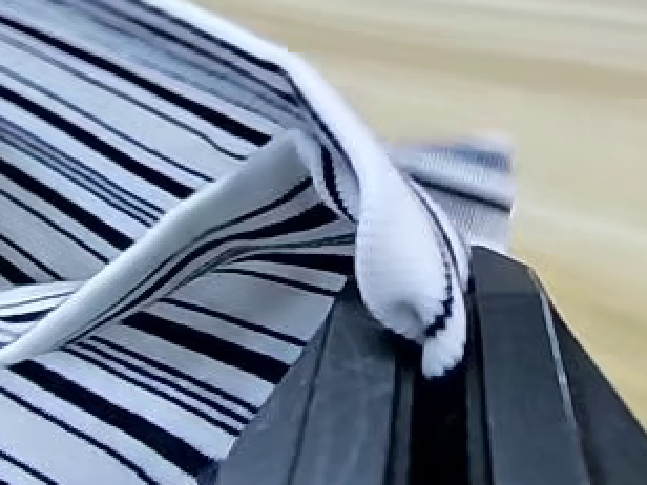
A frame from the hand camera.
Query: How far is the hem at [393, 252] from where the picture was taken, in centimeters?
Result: 6.9 cm or so.
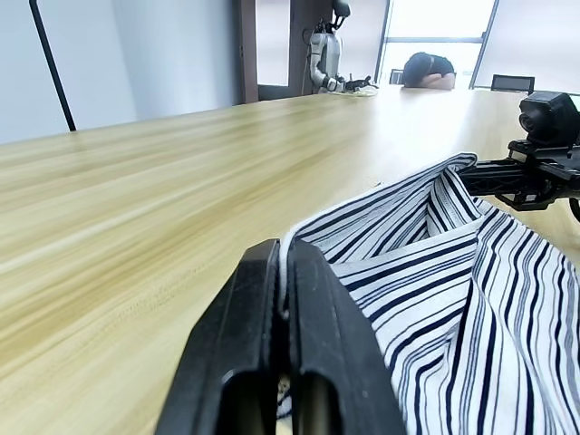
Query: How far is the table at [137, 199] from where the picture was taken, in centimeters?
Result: 38.8 cm or so.
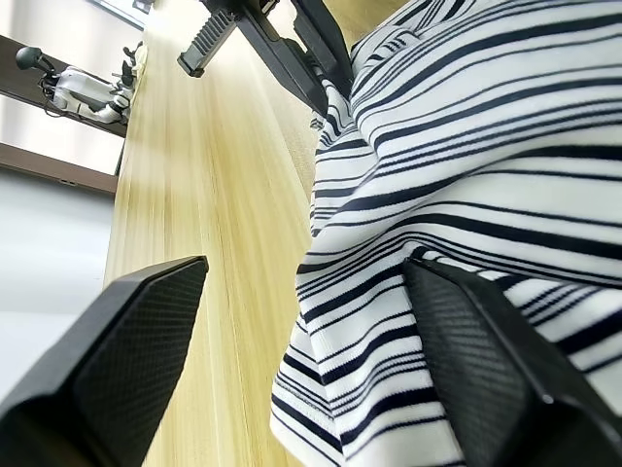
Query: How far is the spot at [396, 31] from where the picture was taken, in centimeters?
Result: 13.6 cm or so.
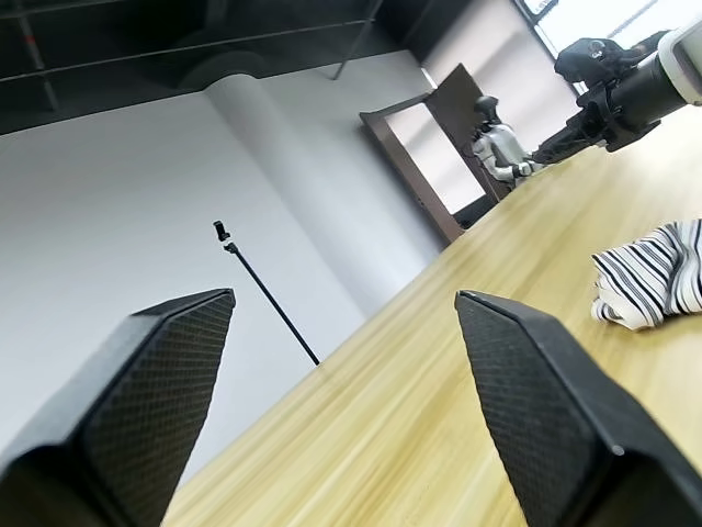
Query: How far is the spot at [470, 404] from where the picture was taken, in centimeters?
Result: 39.1 cm or so.
